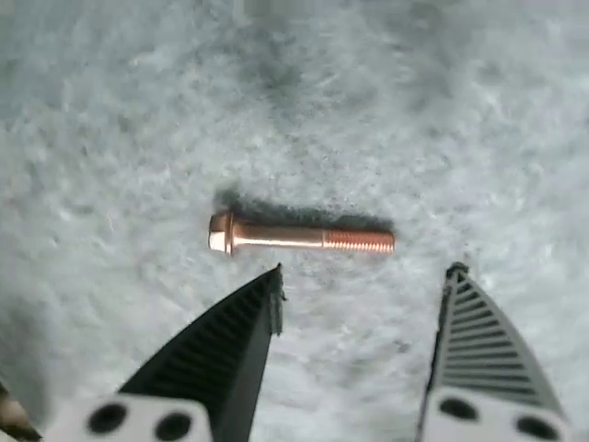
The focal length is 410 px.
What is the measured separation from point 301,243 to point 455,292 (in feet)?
0.24

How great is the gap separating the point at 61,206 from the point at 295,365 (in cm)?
12.6

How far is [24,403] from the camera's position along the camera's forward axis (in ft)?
0.70

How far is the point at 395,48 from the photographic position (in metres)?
0.14

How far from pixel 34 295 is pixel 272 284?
127 mm

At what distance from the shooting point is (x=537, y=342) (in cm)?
19.4

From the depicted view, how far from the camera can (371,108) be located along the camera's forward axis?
153 millimetres

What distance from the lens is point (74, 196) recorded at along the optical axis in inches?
6.61

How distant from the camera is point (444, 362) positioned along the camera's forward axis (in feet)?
0.28

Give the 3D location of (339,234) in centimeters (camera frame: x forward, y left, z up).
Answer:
(17.0, -1.8, -0.5)

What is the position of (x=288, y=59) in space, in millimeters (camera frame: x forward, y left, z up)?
(147, 2, 57)

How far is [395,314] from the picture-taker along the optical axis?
18.8 centimetres

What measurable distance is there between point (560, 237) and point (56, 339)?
0.23m

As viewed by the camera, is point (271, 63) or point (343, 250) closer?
point (271, 63)

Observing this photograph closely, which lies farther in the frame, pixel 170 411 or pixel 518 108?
pixel 518 108

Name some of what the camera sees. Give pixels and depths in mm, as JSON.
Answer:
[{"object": "grey mat", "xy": [109, 110], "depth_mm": 155}, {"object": "loose bolt", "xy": [299, 239], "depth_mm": 171}]

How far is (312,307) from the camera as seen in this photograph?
0.19m

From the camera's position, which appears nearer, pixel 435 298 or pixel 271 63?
pixel 271 63
